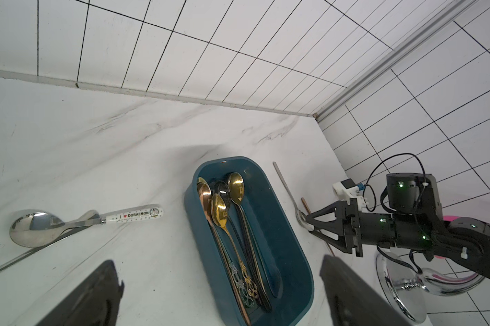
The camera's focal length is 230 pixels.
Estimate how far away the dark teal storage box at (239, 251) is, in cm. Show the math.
Actual size ≈ 16.3 cm
Opposite edges: (203, 264), (293, 233)
Apparent size = √((293 − 203)² + (264 − 233)²) = 95 px
Distance = focal length × actual size / apparent size = 230 × 16.3 / 95 = 39.5 cm
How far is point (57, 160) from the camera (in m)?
0.324
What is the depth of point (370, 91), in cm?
73.9
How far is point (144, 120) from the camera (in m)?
0.441
